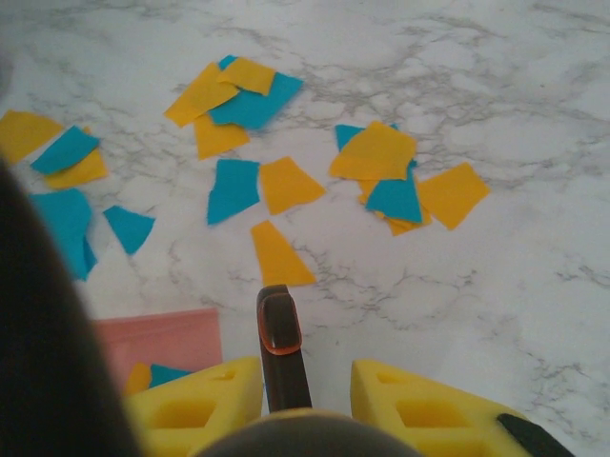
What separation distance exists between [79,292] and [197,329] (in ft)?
0.342

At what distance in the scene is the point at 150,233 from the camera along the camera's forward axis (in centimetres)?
31.8

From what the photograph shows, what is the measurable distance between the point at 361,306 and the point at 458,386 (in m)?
0.086

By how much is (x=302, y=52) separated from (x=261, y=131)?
11.3cm

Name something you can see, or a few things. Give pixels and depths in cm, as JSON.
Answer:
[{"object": "paper scraps", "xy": [236, 189], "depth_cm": 33.3}]

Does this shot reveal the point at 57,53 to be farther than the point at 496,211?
Yes

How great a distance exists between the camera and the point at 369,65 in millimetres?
391

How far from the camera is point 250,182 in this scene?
33.6 centimetres

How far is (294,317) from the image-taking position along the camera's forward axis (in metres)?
0.158

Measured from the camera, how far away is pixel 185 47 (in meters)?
0.411

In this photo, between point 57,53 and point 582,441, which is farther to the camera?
point 57,53

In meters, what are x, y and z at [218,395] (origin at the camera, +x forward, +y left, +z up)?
(0.070, 0.016, -0.031)

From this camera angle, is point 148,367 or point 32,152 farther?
point 32,152

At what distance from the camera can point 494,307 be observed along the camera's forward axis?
0.927 feet

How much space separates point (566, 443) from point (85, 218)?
401 millimetres

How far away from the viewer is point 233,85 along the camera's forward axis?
381mm

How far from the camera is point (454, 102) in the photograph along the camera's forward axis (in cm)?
36.6

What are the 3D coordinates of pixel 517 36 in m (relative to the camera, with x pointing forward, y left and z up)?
(0.401, -0.229, 0.211)
